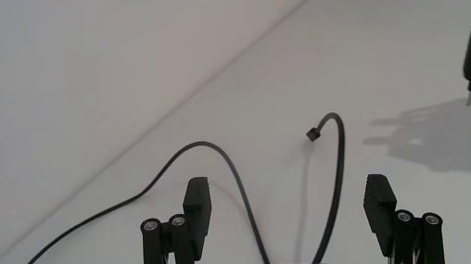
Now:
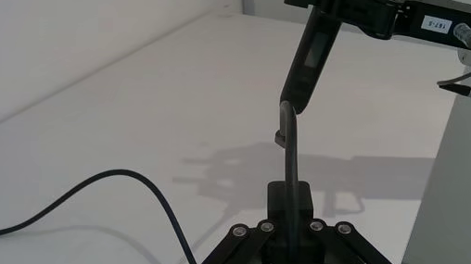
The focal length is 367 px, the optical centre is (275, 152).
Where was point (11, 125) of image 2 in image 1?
[166, 127]
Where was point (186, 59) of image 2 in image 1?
[303, 39]
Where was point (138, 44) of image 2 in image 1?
[258, 34]
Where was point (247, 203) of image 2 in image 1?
[362, 177]
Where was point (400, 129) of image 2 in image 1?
out of view
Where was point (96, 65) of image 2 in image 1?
[225, 62]
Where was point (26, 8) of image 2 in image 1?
[162, 28]
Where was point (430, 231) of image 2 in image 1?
out of view
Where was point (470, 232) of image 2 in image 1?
out of view
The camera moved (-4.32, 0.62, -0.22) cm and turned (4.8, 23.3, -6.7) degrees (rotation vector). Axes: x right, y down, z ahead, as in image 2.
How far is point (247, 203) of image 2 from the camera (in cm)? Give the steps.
Same point in image 1: (362, 177)
Lens distortion: small
Corrected for the turn = (362, 177) rotated by (-4.8, -23.3, 6.7) degrees = (206, 209)
Parallax in x = 206 − 247 = -41 px
Pixels from centre = 206 − 275 = -69 px
Depth = (focal length × move right − pixels from centre × move ahead) ÷ parallax = (367 × (-4.32) − (-69) × (-0.22)) ÷ (-41) = (-1585.44 − 15.18) ÷ (-41) = -1600.62 ÷ (-41) = 39.0 cm
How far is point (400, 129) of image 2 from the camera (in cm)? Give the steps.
Same point in image 1: out of view, so can't triangulate
Depth ≈ 48.7 cm
